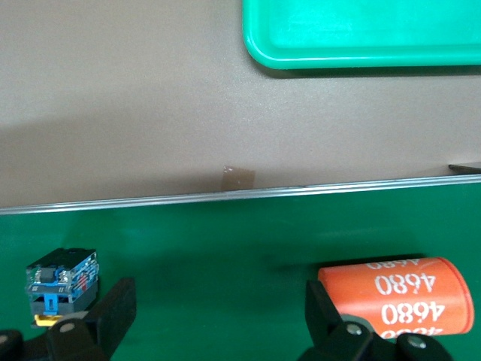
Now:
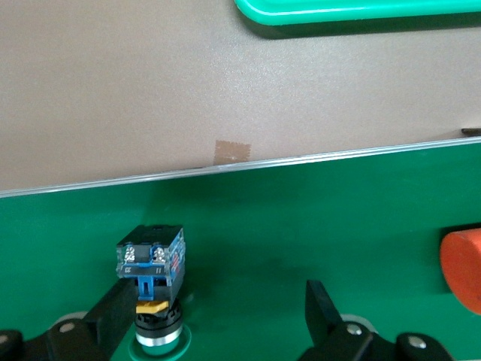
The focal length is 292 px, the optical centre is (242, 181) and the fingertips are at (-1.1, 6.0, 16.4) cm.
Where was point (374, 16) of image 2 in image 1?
[369, 65]
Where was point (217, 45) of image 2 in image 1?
[229, 81]
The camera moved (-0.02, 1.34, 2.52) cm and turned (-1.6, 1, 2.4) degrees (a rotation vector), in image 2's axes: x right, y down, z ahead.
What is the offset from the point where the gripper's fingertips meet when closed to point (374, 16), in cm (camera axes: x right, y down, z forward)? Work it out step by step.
Match in image 1: (369, 65)
Lens distortion: small
Corrected for the turn = (369, 65) rotated by (1.6, -1, -2.4) degrees = (359, 51)
Parallax in y = 51 − 16 = 35 px
Pixels from centre = 51 − 181 = -130 px
Depth = (focal length × move down − pixels from centre × move ahead) / parallax = (292 × 1.34 − (-130) × 2.52) / 35 = (391.28 − (-327.6)) / 35 = 718.88 / 35 = 20.5 cm
Right of the camera ≈ 9.4 cm
Down from the camera ≈ -11.8 cm
Offset = (right, down, depth) − fingertips = (9.4, -11.8, 20.5) − (-1.1, 6.0, 16.4) = (10.5, -17.8, 4.1) cm
Is that point where the fingertips would close? no
